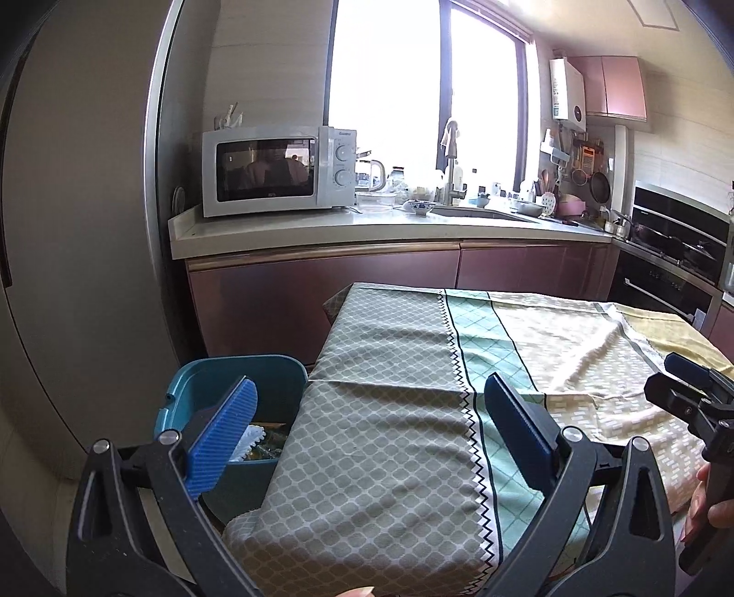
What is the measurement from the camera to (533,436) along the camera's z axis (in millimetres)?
67

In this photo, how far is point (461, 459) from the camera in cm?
19.6

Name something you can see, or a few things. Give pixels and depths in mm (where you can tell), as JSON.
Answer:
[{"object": "big grey fridge", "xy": [83, 230]}, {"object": "patterned cloth", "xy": [390, 436], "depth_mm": 220}, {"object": "teal bin", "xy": [202, 381], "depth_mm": 356}]

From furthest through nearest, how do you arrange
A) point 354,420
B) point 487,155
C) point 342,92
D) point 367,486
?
point 487,155, point 342,92, point 354,420, point 367,486

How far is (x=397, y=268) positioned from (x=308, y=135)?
44.7 cm

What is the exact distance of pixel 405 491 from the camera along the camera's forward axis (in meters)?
0.170

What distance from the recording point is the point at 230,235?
1.741ft

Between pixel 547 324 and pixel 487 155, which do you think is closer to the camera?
pixel 547 324

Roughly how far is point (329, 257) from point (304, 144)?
0.343 m

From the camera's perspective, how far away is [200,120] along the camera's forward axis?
758 millimetres

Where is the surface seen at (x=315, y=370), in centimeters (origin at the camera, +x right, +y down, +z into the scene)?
(-5.9, 8.0, 29.2)

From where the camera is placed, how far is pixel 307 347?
716 mm

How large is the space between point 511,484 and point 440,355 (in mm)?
185

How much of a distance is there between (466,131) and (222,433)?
1.827 m

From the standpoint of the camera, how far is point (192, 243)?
1.641 ft

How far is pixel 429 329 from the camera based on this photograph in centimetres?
38.3

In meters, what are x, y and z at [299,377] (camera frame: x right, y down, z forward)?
(-0.100, 0.114, 0.377)

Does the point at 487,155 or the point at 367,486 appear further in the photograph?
the point at 487,155
